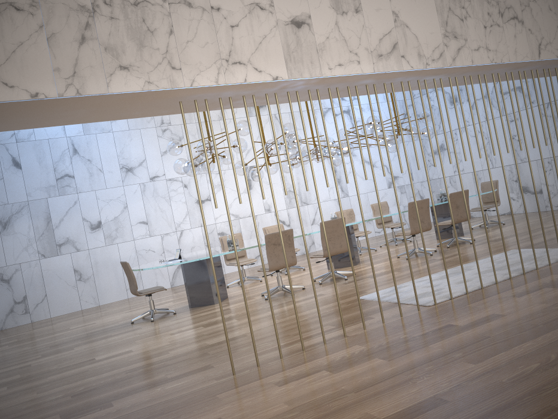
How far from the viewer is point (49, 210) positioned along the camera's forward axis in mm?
11227

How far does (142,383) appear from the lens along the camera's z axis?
494 centimetres

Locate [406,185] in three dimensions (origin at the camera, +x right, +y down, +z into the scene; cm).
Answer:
(374, -71, 1567)

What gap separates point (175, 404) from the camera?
4.19 metres

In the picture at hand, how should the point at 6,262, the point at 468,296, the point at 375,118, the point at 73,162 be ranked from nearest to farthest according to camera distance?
the point at 468,296 → the point at 375,118 → the point at 6,262 → the point at 73,162

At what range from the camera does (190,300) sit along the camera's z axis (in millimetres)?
8783

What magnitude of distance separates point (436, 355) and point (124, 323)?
5739mm

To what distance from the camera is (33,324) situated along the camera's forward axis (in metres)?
10.6

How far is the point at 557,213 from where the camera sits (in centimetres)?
1196

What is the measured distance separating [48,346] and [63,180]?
460cm

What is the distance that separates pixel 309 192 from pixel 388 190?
2.64 metres

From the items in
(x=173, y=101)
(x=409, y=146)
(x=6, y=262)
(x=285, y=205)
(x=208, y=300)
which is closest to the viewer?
(x=173, y=101)

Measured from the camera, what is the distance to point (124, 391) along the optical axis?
482 cm

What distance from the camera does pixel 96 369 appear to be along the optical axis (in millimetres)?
5841

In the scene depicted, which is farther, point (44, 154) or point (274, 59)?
point (44, 154)

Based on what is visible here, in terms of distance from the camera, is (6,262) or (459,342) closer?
(459,342)

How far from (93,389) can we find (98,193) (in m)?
7.31

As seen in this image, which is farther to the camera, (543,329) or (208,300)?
(208,300)

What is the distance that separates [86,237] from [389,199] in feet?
27.4

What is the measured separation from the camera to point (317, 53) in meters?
5.02

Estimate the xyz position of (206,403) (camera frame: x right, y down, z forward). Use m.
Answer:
(-0.56, 1.49, 4.10)

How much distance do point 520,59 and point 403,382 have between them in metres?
4.42

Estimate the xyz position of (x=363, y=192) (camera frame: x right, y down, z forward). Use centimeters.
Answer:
(238, -47, 1496)
